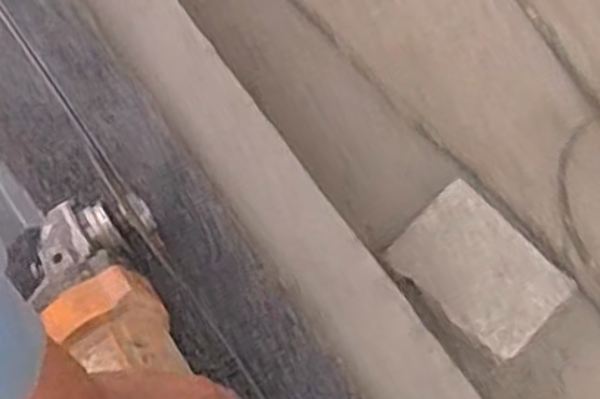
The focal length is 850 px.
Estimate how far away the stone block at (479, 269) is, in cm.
70.8
